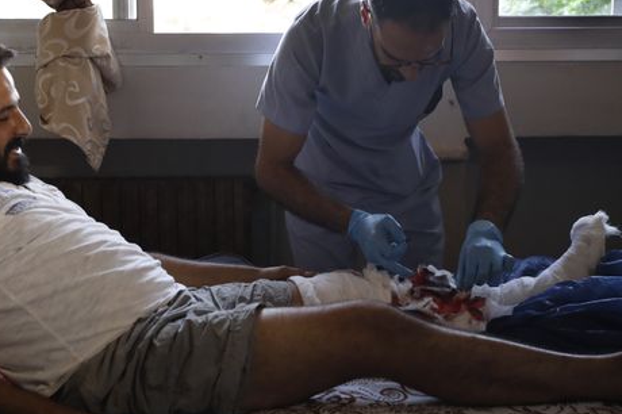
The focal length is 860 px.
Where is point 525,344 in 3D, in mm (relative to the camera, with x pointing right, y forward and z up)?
(390, 1617, -250)

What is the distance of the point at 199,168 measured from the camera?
9.17 ft

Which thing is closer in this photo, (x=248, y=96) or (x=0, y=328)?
(x=0, y=328)

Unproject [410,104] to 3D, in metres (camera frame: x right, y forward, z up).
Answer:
(0.24, 2.08, 0.25)

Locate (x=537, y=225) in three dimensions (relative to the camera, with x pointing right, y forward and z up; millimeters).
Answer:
(761, 2973, -60)

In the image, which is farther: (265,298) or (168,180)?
(168,180)

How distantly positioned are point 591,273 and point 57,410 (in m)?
1.21

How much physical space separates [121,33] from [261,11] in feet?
1.47

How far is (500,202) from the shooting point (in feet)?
6.86

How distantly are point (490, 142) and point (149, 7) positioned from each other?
1138mm

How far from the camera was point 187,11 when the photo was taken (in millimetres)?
2674

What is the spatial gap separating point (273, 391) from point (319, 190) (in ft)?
2.73

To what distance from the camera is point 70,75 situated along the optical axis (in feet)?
7.58

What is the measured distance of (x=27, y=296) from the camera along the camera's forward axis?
1.39m

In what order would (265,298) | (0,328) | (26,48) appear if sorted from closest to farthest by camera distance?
(0,328)
(265,298)
(26,48)

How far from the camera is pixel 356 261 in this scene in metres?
2.21

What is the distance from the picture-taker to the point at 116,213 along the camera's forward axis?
8.54ft

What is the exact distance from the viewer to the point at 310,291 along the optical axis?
1811 mm

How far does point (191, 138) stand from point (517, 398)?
4.75 feet

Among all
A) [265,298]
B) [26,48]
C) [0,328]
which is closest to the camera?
[0,328]

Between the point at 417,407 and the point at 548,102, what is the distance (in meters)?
1.50

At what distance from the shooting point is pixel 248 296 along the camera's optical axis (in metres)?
1.74

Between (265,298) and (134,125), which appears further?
(134,125)
